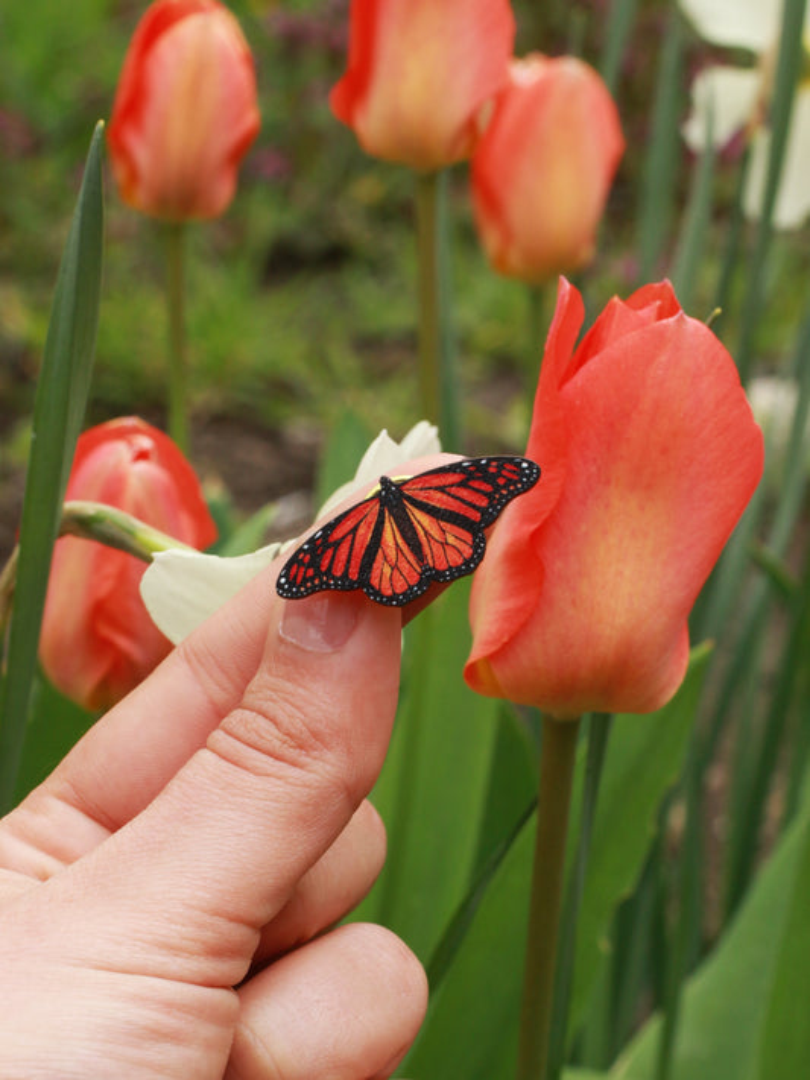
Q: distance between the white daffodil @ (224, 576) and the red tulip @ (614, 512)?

Around 7.3 cm

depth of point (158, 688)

Around 32.9 cm

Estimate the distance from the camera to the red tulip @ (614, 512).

Around 29.0 cm

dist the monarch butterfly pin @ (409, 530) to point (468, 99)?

Around 22.1 cm

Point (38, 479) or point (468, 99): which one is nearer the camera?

Point (38, 479)

